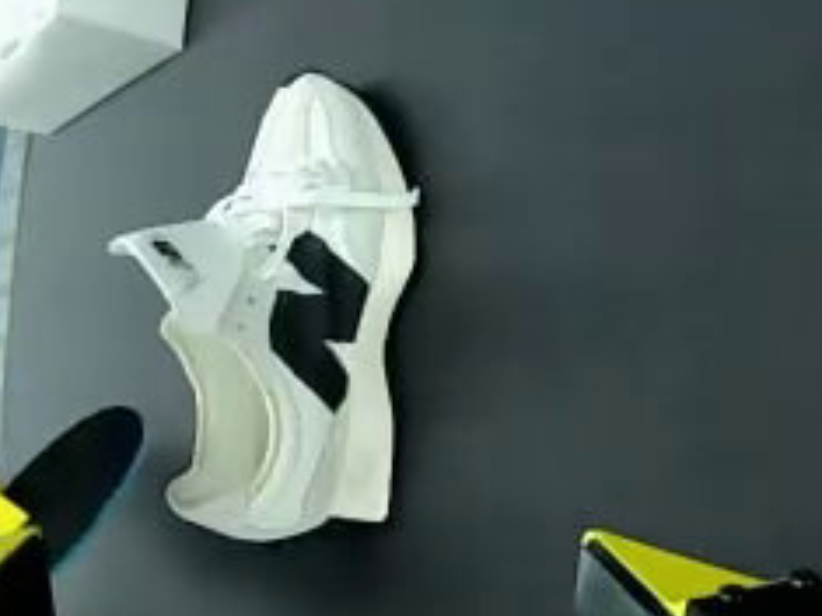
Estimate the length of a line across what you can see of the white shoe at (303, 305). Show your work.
True size ≈ 14.5 cm
Opposite edges: (165, 336), (407, 283)
Size in pixels = sqrt((407 - 165)^2 + (336 - 283)^2) = 248 px
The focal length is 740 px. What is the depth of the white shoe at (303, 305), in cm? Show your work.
Distance = focal length * true size / size in pixels = 740 * 14.5 / 248 = 43.3 cm
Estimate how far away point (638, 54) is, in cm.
33.5
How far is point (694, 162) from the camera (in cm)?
30.9
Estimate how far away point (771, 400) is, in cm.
26.9
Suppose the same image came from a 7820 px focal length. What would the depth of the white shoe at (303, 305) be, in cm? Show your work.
Distance = focal length * true size / size in pixels = 7820 * 14.5 / 248 = 457.2 cm
